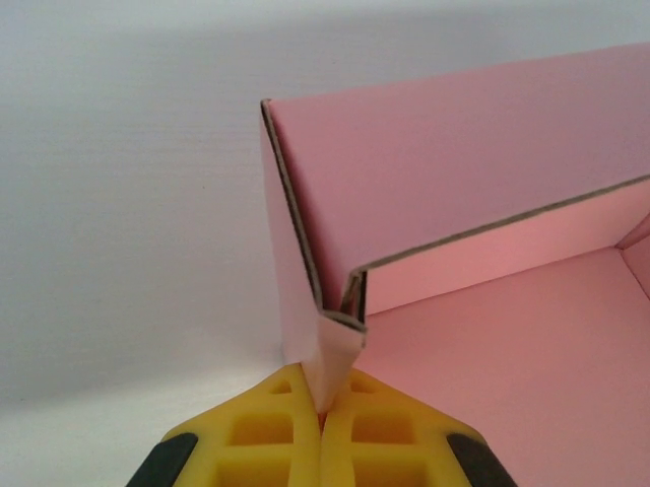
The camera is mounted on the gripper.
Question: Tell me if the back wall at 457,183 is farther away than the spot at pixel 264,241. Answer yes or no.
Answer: No

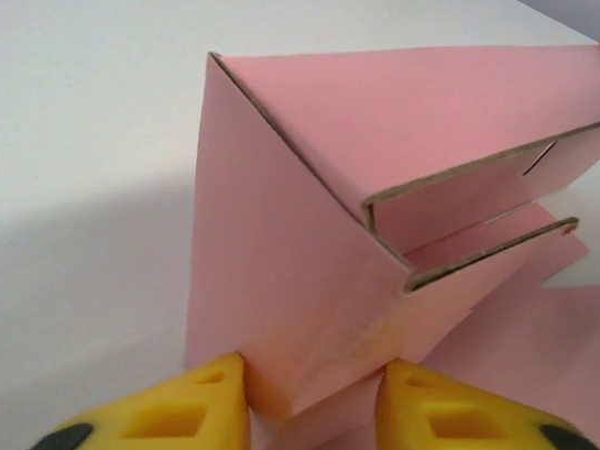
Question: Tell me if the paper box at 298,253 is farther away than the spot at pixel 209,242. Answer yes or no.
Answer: No

